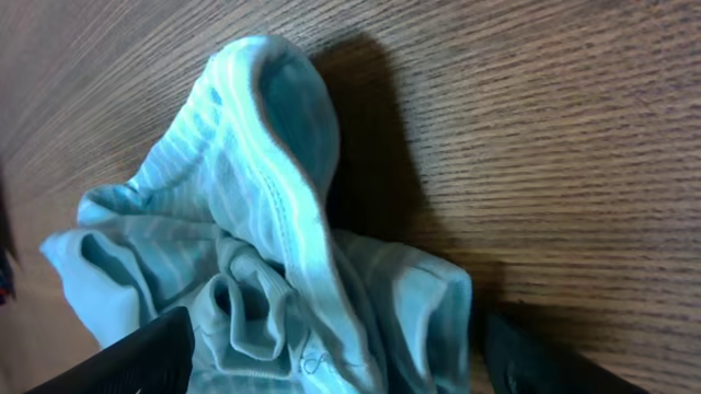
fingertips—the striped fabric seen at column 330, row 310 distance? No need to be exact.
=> 1 cm
